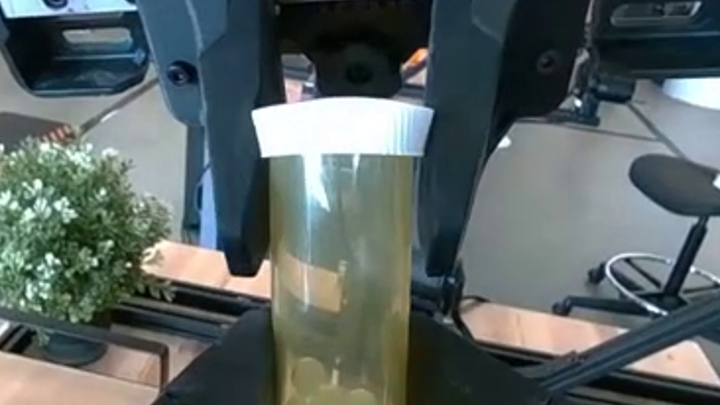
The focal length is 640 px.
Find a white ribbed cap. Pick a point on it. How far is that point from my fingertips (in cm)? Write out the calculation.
Where the fingertips would meet: at (348, 344), depth ≈ 11.0 cm
White ribbed cap: at (327, 126), depth ≈ 9.6 cm
Forward = object depth - fingertip depth = 9.6 - 11.0 = -1.4 cm
Right of the fingertips ≈ -0.4 cm
Down from the fingertips ≈ -3.5 cm
Straight-line distance = √(forward² + right² + down²) = √((-1.4)² + (-0.4)² + (-3.5)²) = 3.8 cm
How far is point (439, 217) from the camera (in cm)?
12.3
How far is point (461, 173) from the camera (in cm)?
12.0
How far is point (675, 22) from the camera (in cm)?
14.4
